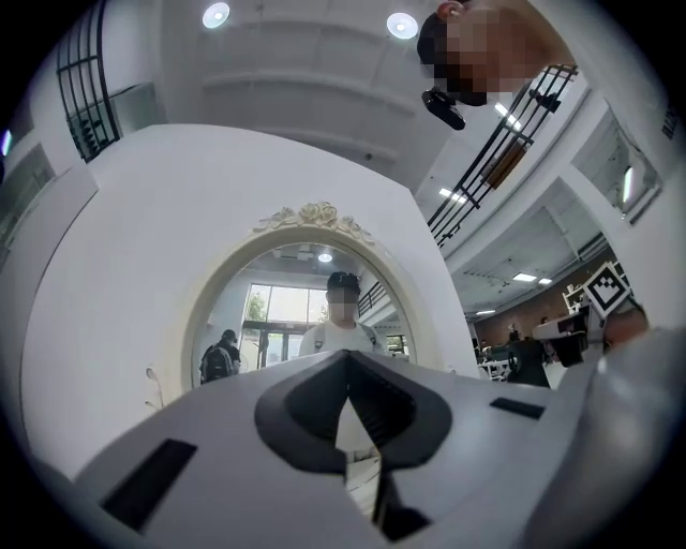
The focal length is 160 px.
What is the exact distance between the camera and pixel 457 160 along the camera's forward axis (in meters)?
3.468

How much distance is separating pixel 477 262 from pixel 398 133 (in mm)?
3556

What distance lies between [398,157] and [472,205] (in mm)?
2591

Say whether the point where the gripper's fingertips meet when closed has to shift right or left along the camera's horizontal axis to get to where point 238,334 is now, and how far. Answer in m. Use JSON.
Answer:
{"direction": "left", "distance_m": 0.215}

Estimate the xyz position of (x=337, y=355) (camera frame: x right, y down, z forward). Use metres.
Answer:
(-0.005, 0.053, 0.099)

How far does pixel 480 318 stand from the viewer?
509.3cm

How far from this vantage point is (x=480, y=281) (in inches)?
122.95

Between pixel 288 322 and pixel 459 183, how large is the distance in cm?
345.5

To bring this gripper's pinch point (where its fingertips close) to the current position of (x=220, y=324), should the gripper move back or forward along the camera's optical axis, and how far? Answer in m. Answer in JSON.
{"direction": "forward", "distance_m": 0.156}

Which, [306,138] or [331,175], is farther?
[306,138]

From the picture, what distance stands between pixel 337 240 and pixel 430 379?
1.241 ft

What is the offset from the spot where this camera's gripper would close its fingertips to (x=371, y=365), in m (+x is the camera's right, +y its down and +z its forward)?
(0.008, 0.001, -0.022)

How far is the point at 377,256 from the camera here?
15.77 inches

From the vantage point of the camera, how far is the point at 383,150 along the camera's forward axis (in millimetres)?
3587

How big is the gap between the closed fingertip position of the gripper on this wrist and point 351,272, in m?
0.298

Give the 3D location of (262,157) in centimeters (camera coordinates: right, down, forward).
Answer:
(-37.6, -53.0, 59.3)

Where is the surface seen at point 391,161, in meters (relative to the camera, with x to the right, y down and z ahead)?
(1.277, -3.088, 3.829)

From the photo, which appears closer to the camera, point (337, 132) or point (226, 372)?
point (226, 372)

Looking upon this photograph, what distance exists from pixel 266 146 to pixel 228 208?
0.568 metres

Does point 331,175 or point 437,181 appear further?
point 437,181

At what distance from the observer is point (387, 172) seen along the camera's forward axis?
13.461 ft

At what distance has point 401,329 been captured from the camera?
0.351m

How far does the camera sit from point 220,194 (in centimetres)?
40.6

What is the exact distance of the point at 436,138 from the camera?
293.3cm

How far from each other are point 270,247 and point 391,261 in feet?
0.994

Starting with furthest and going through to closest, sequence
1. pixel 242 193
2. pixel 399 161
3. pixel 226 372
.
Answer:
pixel 399 161 > pixel 242 193 > pixel 226 372

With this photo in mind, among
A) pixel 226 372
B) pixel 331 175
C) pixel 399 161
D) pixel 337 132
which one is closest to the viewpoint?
pixel 226 372
